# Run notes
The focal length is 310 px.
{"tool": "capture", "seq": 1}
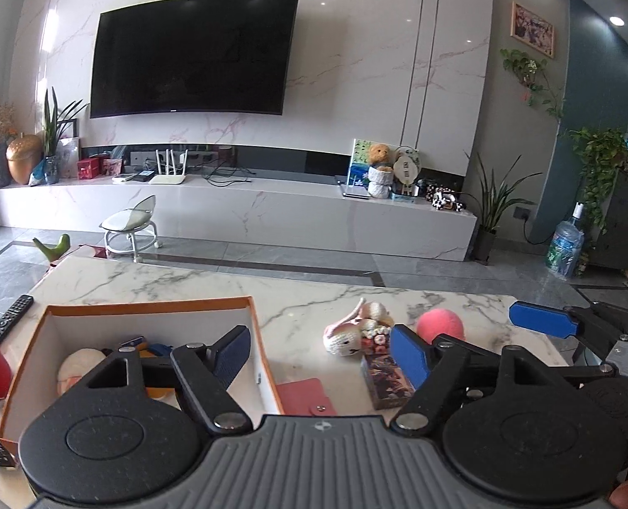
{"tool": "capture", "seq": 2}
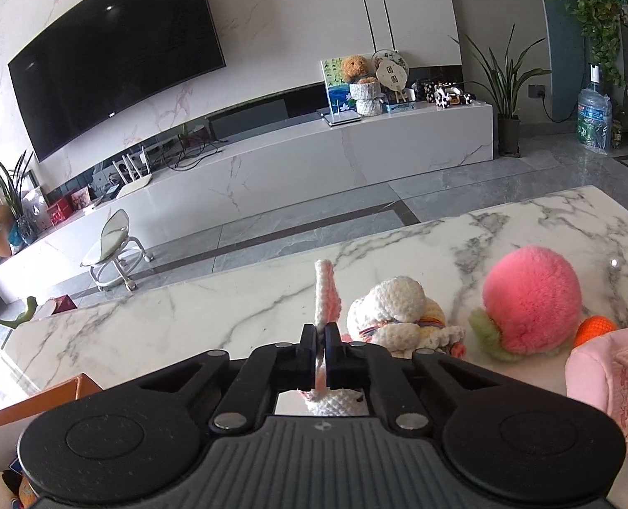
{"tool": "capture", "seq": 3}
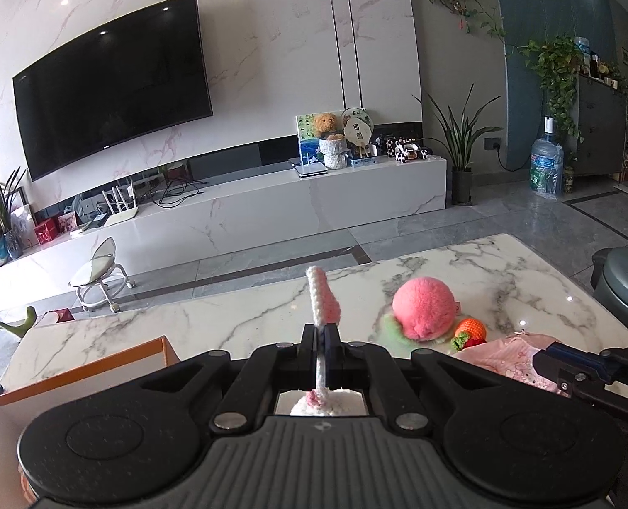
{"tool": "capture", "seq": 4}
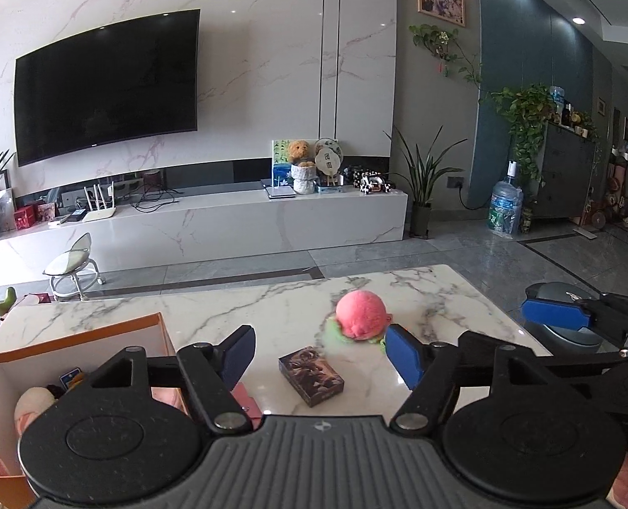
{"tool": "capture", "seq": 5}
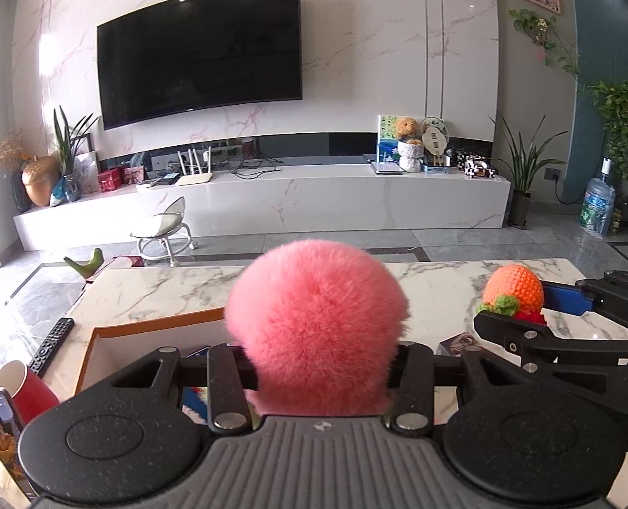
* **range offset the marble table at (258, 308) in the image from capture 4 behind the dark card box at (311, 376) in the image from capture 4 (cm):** 18.1
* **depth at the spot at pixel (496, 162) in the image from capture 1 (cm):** 176.2
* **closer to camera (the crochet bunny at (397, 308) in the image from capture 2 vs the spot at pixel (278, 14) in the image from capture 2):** crochet bunny at (397, 308) in the image from capture 2
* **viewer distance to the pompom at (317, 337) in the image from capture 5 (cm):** 9.6
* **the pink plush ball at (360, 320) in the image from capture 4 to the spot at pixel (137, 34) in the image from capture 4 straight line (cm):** 170.5
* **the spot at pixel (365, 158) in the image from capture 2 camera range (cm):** 130.8
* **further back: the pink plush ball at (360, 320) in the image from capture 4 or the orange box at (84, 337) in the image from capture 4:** pink plush ball
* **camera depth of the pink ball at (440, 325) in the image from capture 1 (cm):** 45.2
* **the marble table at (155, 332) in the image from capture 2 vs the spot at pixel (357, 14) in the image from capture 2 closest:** marble table at (155, 332) in the image from capture 2
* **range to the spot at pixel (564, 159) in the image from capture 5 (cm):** 165.6
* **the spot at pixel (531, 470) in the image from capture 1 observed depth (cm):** 3.6
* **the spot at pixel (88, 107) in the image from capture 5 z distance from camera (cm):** 141.9
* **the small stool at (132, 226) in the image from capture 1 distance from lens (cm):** 126.6
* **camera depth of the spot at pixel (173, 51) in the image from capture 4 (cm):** 120.8
